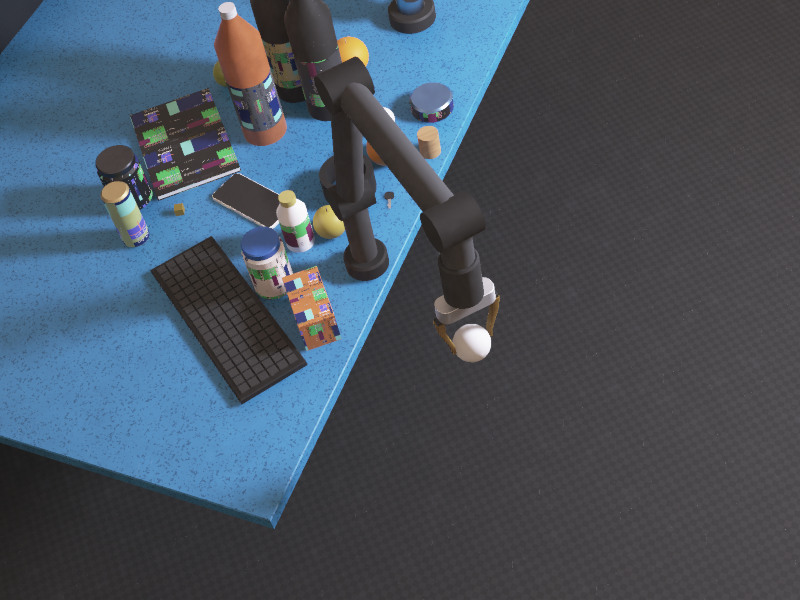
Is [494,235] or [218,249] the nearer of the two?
[218,249]

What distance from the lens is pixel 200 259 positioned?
2.216m

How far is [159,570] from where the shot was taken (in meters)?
2.660

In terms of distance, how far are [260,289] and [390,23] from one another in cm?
73.6

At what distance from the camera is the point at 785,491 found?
2.571 meters

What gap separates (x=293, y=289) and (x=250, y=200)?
30.0 centimetres

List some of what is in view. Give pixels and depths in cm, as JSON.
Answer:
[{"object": "jar", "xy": [266, 261], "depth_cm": 207.2}, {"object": "keyboard", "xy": [228, 319], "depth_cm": 212.7}]

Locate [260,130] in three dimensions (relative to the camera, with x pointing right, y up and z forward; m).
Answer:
(-0.272, 0.330, 2.361)

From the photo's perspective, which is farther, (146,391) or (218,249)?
(218,249)

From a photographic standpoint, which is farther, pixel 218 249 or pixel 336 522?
pixel 336 522

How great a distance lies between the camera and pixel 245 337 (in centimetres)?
209.4

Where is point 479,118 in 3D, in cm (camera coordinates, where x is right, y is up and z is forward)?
(22.1, 50.4, 336.0)

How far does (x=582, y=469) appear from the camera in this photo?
2667 mm

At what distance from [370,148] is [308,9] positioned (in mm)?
278

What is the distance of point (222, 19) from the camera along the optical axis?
2.184 m

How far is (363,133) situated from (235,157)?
75.1 centimetres

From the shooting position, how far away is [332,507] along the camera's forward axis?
8.842 ft

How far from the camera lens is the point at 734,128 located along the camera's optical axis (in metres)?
3.209
